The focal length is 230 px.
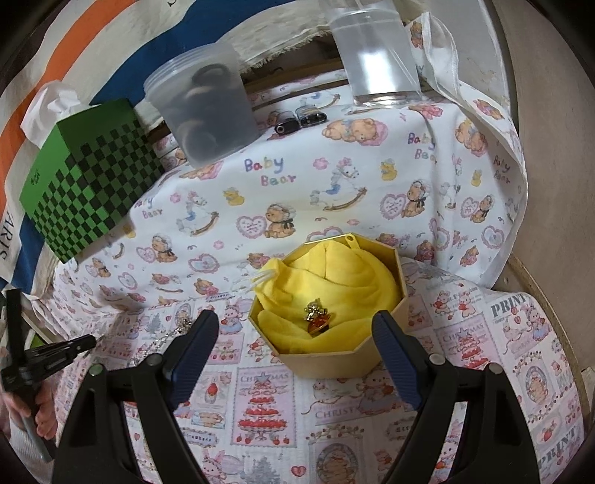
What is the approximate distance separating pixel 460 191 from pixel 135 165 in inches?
14.24

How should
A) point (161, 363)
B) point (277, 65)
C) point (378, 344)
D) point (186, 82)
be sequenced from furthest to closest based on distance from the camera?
point (277, 65) → point (186, 82) → point (378, 344) → point (161, 363)

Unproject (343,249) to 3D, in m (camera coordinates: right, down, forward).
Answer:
(0.043, -0.002, 0.205)

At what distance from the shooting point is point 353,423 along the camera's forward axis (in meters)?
0.119

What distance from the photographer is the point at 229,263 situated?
23.8cm

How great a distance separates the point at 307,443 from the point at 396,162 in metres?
0.225

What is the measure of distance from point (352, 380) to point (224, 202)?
179 mm

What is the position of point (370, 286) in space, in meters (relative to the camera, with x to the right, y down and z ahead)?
(0.059, 0.027, 0.171)

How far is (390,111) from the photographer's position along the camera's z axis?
14.4 centimetres

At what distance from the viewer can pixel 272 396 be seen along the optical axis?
154mm

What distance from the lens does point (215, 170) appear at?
0.562 feet

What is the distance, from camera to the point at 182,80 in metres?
0.130

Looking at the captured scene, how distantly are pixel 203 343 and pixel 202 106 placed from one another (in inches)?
7.01

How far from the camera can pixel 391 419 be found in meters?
0.112

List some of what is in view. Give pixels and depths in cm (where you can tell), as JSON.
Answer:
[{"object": "wooden wall", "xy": [558, 149]}, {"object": "clear spray bottle", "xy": [376, 52]}, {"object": "silver chain", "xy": [164, 341]}, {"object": "green checkered tissue box", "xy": [86, 190]}, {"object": "octagonal box", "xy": [335, 357], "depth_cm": 12.4}, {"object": "frosted plastic tub", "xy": [208, 108], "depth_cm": 15.5}]

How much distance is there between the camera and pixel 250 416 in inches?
5.69

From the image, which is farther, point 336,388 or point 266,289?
point 266,289
